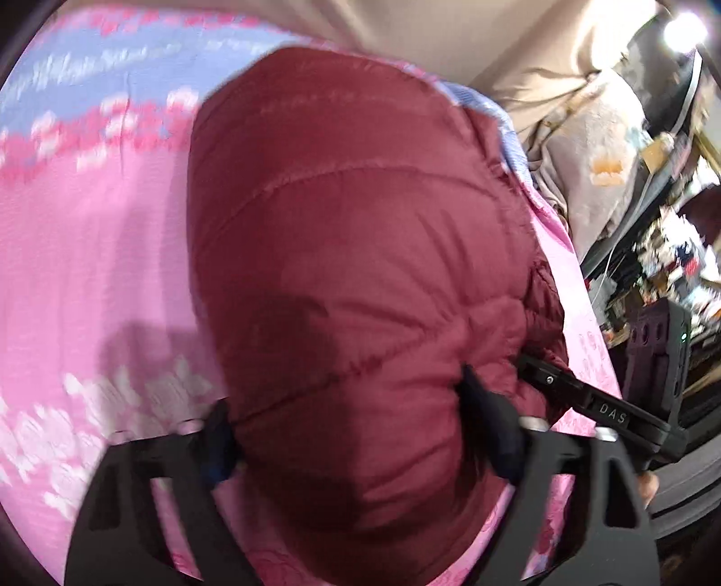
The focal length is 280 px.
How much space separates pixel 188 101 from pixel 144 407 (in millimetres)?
302

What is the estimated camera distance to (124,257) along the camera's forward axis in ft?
0.388

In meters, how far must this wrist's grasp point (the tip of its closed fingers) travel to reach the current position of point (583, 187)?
0.727

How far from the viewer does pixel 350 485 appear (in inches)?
2.52

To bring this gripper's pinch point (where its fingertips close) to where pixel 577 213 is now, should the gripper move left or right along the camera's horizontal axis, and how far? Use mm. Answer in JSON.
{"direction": "right", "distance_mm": 546}

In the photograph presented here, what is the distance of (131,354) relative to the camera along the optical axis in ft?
0.332

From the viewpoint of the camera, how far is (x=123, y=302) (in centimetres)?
10.9

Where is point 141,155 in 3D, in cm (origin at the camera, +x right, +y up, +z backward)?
(-18.0, 11.6, -15.2)

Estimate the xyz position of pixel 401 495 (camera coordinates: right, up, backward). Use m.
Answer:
(0.012, -0.059, -0.067)

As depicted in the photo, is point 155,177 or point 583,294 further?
point 583,294

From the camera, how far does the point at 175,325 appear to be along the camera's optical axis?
121 mm

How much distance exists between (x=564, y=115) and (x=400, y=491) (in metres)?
0.880

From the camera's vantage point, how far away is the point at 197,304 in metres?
0.132

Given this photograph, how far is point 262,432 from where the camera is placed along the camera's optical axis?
0.244ft

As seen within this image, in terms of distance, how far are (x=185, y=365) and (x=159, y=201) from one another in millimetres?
116

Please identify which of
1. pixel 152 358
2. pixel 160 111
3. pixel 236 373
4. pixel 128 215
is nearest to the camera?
pixel 236 373

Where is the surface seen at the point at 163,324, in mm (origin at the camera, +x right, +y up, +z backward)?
(-102, -15, -117)

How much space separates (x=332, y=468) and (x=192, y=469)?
38 mm

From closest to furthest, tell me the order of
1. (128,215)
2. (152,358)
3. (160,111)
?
(152,358) < (128,215) < (160,111)

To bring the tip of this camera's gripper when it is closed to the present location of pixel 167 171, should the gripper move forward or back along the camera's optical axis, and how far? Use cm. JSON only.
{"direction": "forward", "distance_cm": 2.9}

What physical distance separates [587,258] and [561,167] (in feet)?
1.147

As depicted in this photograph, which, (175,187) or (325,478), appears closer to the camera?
(325,478)

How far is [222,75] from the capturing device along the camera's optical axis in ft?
0.741

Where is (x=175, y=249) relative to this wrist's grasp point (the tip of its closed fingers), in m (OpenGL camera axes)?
(-0.110, 0.063, -0.008)

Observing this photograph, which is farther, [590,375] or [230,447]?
[590,375]

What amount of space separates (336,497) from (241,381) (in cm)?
4.7

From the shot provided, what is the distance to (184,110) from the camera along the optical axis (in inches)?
7.71
